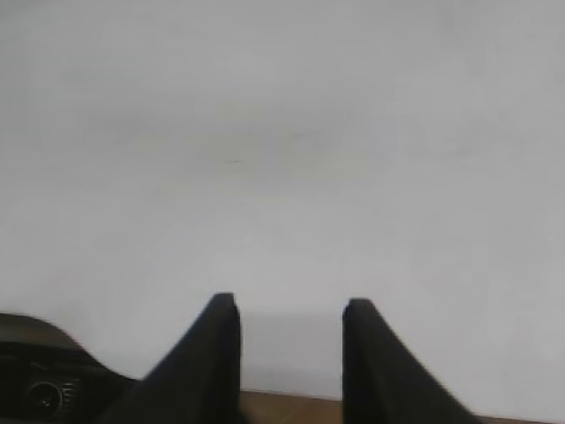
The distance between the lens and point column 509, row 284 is 11.7 in.
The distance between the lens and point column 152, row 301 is 11.8 in.
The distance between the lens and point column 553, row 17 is 12.7 in.
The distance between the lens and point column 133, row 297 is 11.8 in.
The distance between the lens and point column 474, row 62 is 12.6 in.
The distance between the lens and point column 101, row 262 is 11.9 in.
